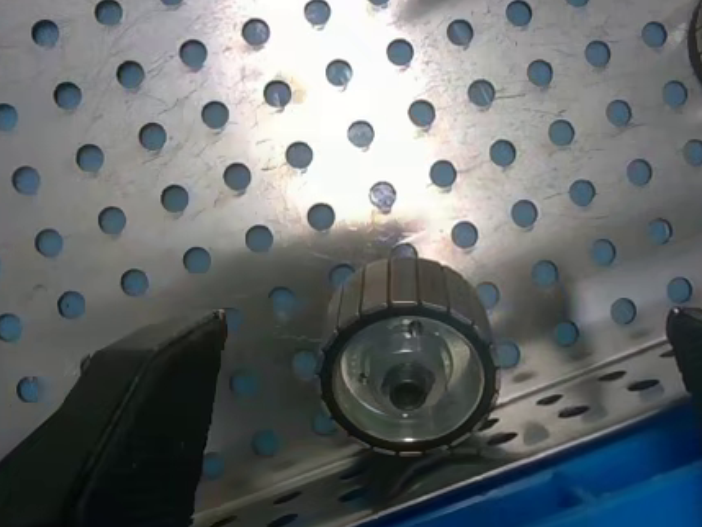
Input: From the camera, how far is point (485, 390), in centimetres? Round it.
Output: Maybe 12 centimetres.
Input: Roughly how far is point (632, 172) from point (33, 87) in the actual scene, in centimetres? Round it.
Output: My estimate is 17 centimetres.
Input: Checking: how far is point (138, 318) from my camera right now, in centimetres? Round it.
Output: The camera is 18 centimetres from point (138, 318).
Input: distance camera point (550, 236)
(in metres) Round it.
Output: Looks like 0.18 metres.
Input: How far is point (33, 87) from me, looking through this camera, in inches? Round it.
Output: Depth: 7 inches.
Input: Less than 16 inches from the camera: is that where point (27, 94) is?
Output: yes
